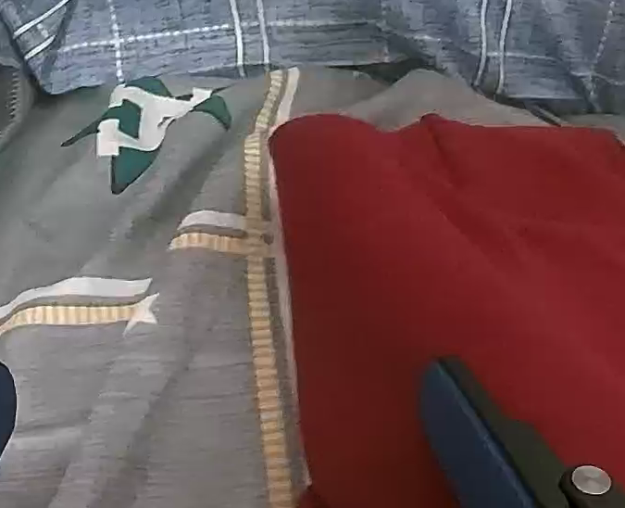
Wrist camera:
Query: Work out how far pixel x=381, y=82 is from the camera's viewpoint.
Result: Approx. 29.8 cm
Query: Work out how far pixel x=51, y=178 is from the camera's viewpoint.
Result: Approx. 24.7 cm
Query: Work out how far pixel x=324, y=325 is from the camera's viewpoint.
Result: Approx. 15.6 cm
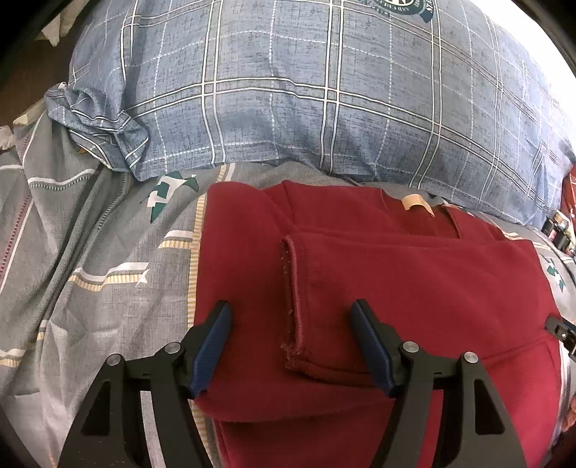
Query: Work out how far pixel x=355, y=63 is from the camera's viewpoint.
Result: Approx. 19.3 cm
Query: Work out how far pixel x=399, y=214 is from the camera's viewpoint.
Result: Approx. 21.0 cm
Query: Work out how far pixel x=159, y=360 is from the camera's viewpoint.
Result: Approx. 6.3 cm
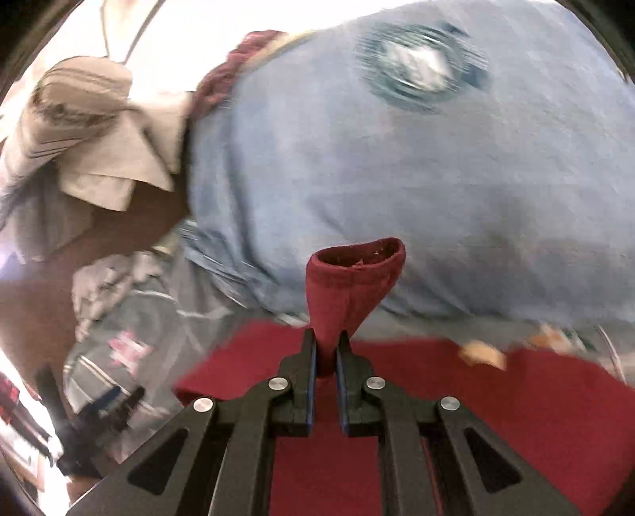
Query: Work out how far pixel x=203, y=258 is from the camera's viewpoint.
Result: Approx. 43.7 cm
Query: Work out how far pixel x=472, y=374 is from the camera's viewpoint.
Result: Approx. 19.9 cm
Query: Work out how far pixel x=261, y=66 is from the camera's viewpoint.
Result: Approx. 30.6 cm
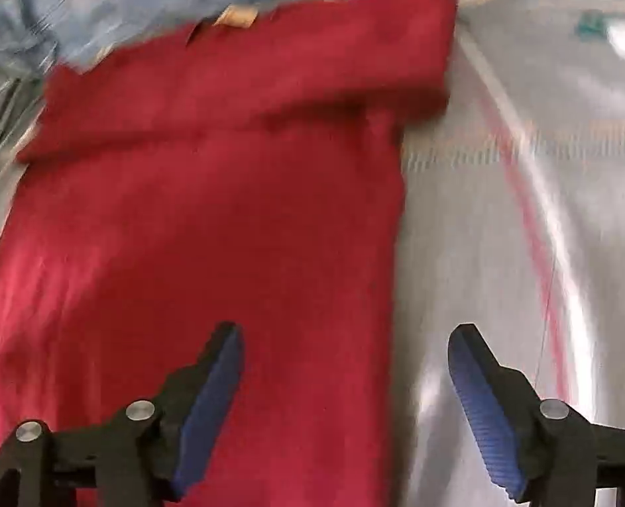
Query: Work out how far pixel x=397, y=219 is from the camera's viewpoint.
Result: Approx. 19.3 cm
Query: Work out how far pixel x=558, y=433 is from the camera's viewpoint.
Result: Approx. 6.4 cm
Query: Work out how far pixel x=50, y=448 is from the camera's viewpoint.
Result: Approx. 6.5 cm
